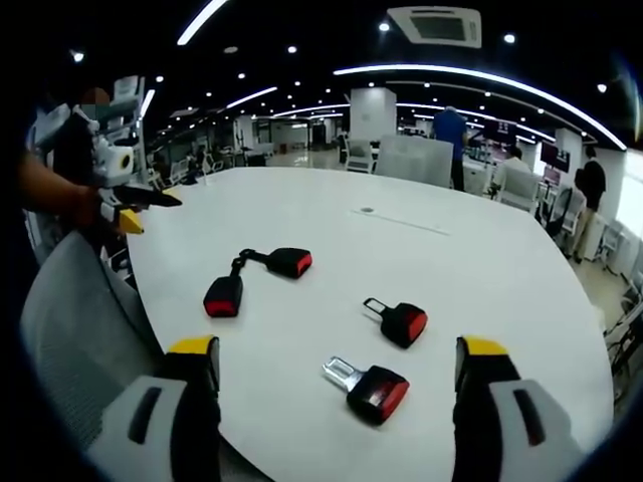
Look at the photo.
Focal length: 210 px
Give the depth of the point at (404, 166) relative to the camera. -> I'd say 1.105 m.
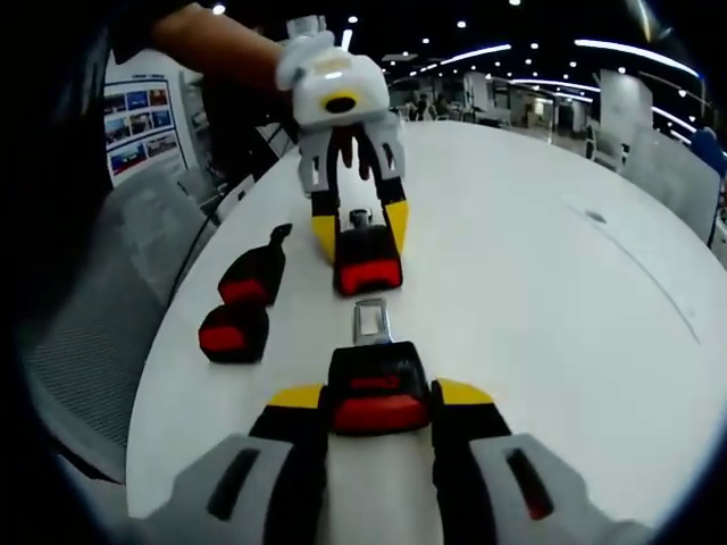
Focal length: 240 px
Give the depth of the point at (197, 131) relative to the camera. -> I'd say 1.527 m.
